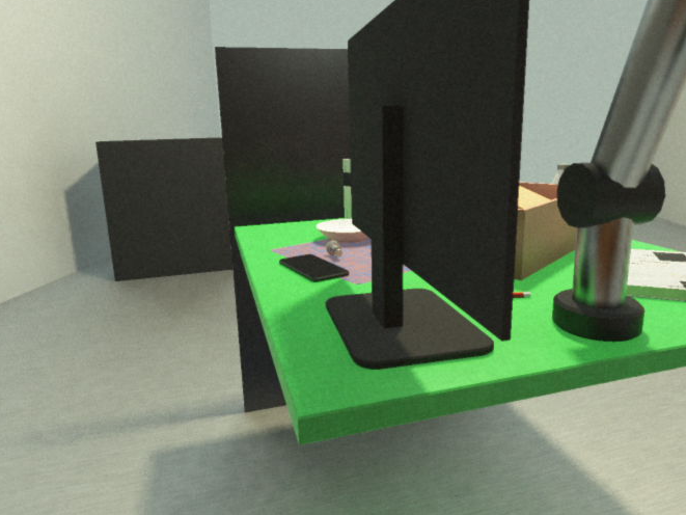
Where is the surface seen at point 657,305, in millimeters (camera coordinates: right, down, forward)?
(445, 68, 671)

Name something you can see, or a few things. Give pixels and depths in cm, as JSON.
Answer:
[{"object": "monitor", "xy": [440, 155], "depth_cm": 44.7}, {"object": "book", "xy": [677, 278], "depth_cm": 72.7}, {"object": "bowl", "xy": [341, 226], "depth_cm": 118.5}, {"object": "phone", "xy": [313, 268], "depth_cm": 86.8}]

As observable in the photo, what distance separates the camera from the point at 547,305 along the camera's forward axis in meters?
0.682

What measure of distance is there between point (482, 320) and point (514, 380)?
13.7 cm

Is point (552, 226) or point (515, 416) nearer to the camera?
point (552, 226)

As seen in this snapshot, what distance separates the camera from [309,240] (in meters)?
1.131

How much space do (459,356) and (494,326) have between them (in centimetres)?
16.4

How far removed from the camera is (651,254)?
0.860 m

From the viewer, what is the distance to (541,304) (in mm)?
687

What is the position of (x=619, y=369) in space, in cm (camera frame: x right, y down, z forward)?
(30.8, 12.4, 53.2)

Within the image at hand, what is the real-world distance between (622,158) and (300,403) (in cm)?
42.9

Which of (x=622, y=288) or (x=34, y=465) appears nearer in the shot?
(x=622, y=288)

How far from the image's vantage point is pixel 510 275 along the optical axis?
356 mm

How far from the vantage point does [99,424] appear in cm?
153.4

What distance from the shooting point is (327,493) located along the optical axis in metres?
1.223

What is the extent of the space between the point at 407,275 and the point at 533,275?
0.218 m

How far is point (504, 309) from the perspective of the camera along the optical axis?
0.363 meters
